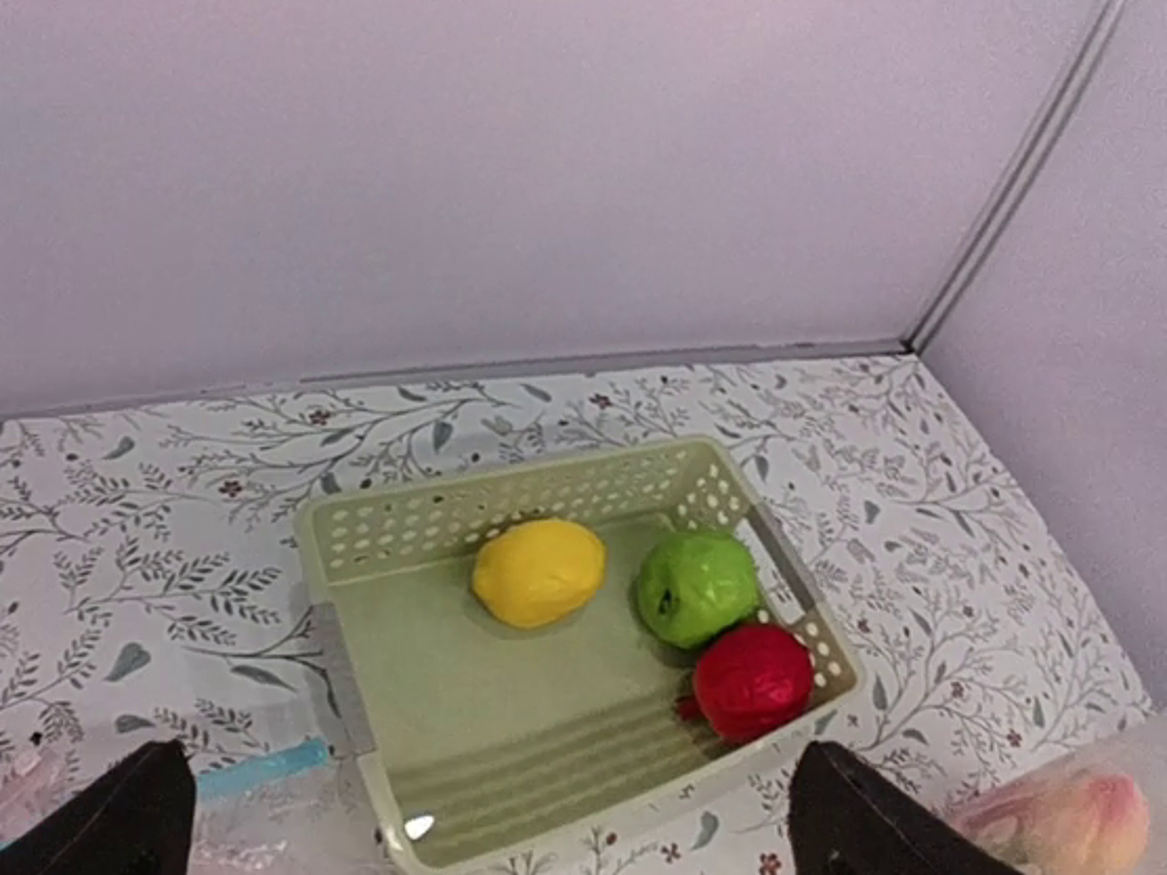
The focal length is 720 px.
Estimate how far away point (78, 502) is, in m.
0.437
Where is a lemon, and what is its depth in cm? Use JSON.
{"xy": [538, 571], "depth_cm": 41.2}
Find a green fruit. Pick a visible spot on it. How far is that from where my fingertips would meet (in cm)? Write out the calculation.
Where the fingertips would meet: at (491, 791), depth ~ 9.4 cm
Green fruit: at (697, 586), depth ~ 41.6 cm
Ahead = object depth - fingertip depth = 41.6 - 9.4 = 32.2 cm
Right of the fingertips ~ 12.7 cm
Down from the fingertips ~ 4.4 cm
Total distance = sqrt(ahead**2 + right**2 + down**2) = sqrt(32.2**2 + 12.7**2 + 4.4**2) = 34.9 cm
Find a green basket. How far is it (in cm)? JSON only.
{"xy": [454, 529], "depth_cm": 44.5}
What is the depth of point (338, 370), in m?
0.573
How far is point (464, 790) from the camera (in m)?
0.366
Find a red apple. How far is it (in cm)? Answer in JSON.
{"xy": [752, 678], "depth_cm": 37.8}
